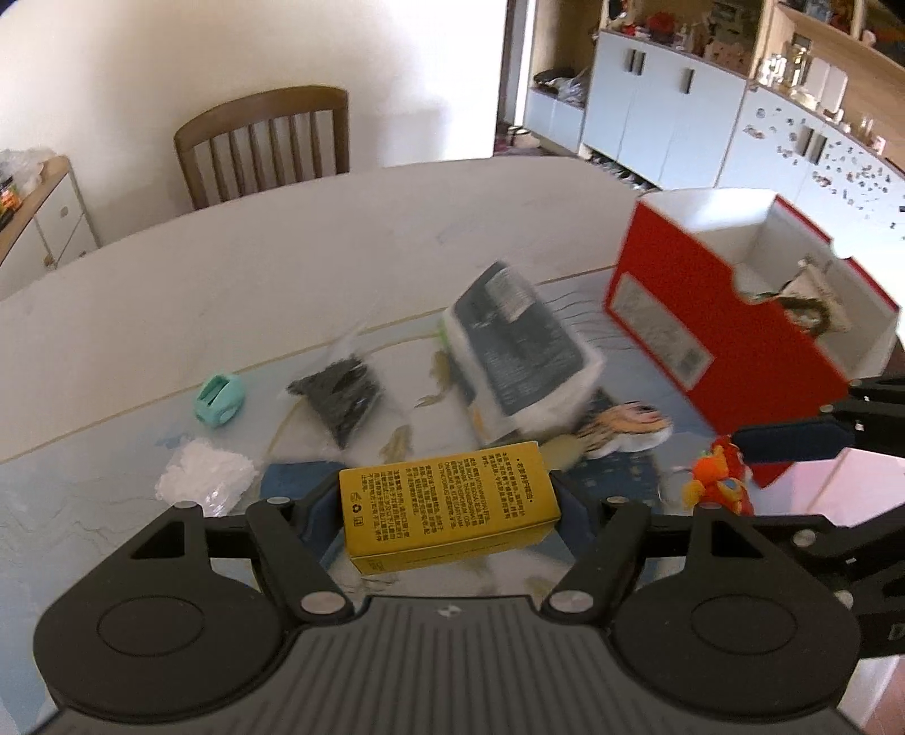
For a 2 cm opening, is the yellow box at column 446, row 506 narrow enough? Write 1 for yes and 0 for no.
0

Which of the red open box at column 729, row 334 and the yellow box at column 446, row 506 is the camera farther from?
the red open box

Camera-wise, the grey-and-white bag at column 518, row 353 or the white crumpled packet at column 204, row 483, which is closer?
the white crumpled packet

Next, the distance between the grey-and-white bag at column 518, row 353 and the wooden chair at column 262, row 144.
approximately 101.9 cm

